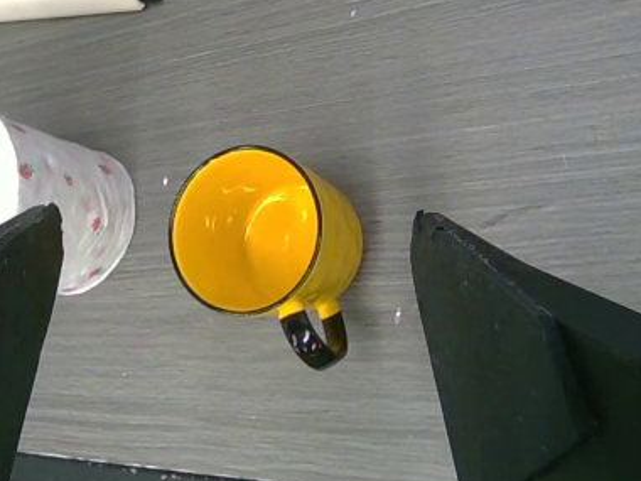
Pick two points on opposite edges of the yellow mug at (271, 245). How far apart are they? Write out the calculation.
True size ≈ 10.5 cm
Endpoints: (181, 192), (344, 288)
Size in pixels = √((344 − 181)² + (288 − 192)²) = 189 px
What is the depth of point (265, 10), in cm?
46.5
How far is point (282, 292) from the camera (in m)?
0.396
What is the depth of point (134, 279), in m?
0.463
